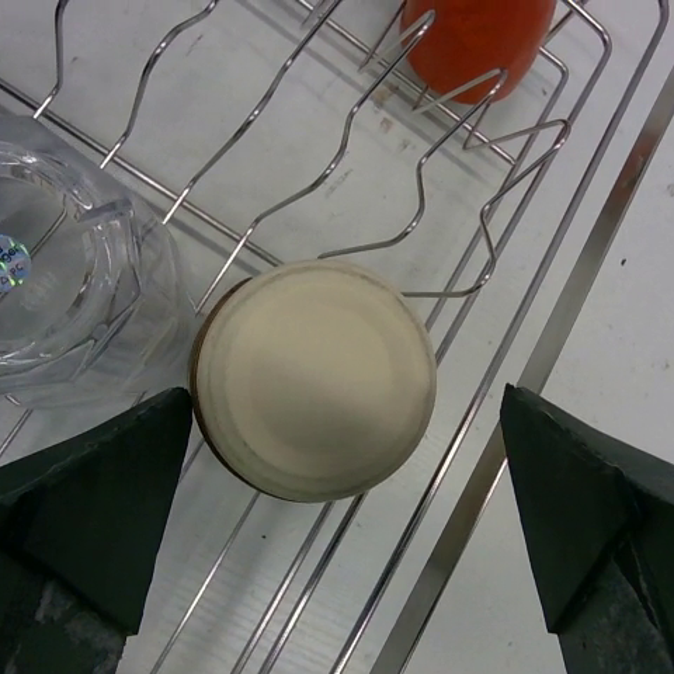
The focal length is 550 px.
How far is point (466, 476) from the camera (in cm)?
27.4
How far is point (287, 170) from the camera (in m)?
0.262
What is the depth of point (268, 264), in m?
0.256
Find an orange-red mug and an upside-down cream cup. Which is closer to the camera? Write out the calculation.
Orange-red mug: at (475, 34), depth ≈ 22.4 cm
Upside-down cream cup: at (316, 381), depth ≈ 14.6 cm
Depths: 14.6 < 22.4
Answer: upside-down cream cup
